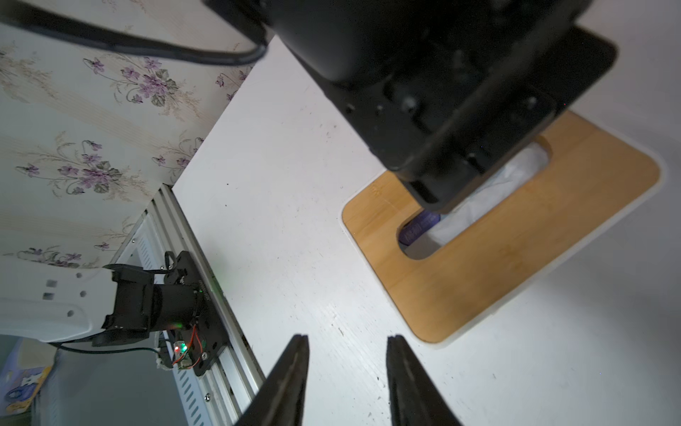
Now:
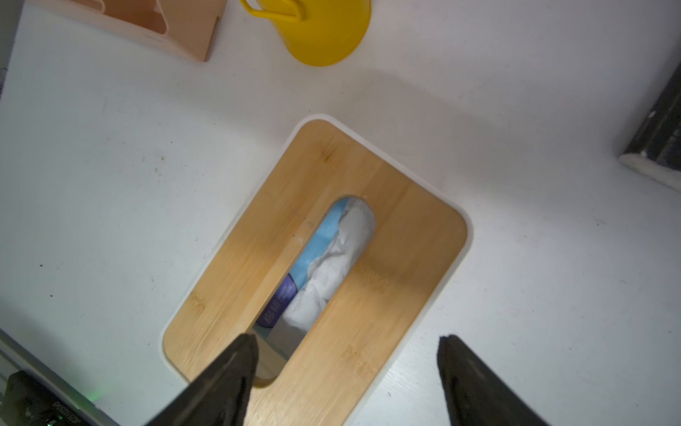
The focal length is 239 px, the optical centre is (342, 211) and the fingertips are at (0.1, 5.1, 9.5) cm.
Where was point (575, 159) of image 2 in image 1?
out of view
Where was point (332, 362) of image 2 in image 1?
[487, 255]
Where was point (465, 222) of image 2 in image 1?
[657, 165]
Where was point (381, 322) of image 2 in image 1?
[548, 231]
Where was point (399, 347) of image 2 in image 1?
[567, 253]
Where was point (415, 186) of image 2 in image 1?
[603, 133]
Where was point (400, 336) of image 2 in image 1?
[569, 244]
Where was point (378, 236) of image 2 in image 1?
[551, 167]
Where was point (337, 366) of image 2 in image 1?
[492, 259]
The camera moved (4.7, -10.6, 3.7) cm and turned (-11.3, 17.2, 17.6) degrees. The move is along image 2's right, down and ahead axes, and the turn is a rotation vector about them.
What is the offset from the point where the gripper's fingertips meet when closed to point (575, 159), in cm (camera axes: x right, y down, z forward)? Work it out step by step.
Same point in image 1: out of view, so can't triangulate
Depth ≈ 19.1 cm
Right of the camera ≈ 18.7 cm
Down from the camera ≈ -3.9 cm
Offset = (right, down, depth) − fingertips = (18.7, -3.9, 19.1) − (0.1, 5.1, 9.5) = (18.6, -9.0, 9.6) cm
Would closing now pinch that exact spot? no
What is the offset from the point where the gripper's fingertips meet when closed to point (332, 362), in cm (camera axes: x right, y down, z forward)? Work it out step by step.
Same point in image 1: (487, 255)
Lens distortion: small
Corrected for the turn = (487, 255) rotated by (11.3, -17.2, -17.6) degrees = (401, 175)
Parallax in y = 175 − 362 = -187 px
Pixels from centre = 175 − 211 = -36 px
Depth = (focal length × move down − pixels from centre × move ahead) ÷ parallax = (239 × (-10.6) − (-36) × 3.7) ÷ (-187) = (-2533.4 − (-133.2)) ÷ (-187) = -2400.2 ÷ (-187) = 12.8 cm
Right of the camera ≈ -0.5 cm
Down from the camera ≈ 7.5 cm
Offset = (right, down, depth) − fingertips = (-0.5, 7.5, 12.8) − (0.1, 5.1, 9.5) = (-0.6, 2.4, 3.3) cm
Would closing now pinch that exact spot? no
